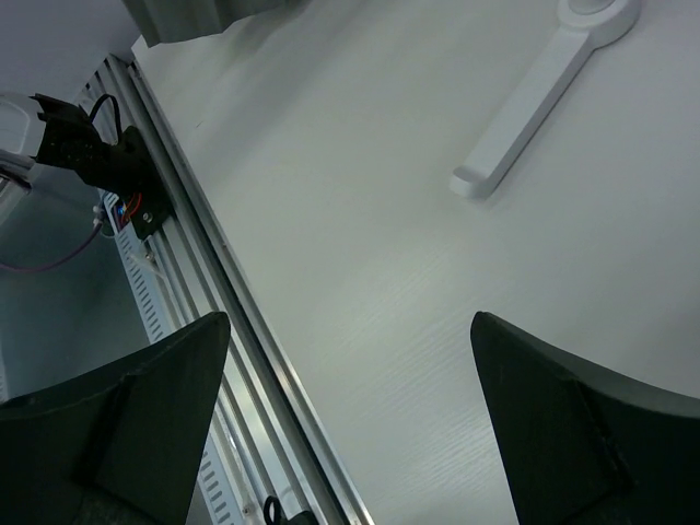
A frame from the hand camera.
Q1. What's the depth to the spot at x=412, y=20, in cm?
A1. 45.5 cm

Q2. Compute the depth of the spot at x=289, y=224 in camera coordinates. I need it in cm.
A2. 47.8 cm

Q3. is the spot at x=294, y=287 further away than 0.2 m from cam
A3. yes

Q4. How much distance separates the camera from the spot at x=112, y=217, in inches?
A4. 25.8 in

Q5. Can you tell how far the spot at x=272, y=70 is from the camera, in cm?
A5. 54.6 cm

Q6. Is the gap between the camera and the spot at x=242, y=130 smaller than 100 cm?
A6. yes

